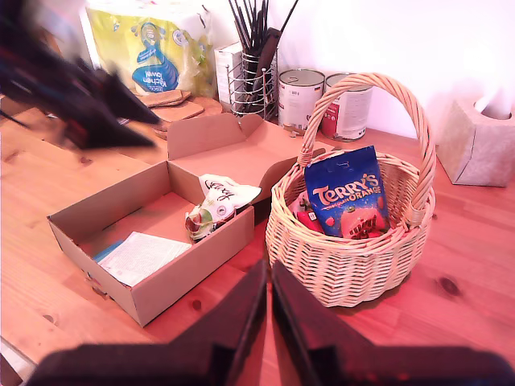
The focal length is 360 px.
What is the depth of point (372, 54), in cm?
77.1
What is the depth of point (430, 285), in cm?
49.4
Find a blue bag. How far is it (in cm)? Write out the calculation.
Position in the image: (350, 193)
Endpoints: (309, 203), (384, 188)
Apparent size = √((384 - 309)² + (203 - 188)²) = 76 px
Physical size ≈ 9.7 cm
Depth = focal length · physical size / apparent size = 360 · 9.7 / 76 = 45.9 cm
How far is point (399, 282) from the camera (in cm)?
46.0
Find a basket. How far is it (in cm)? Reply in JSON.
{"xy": [347, 265], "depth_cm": 40.0}
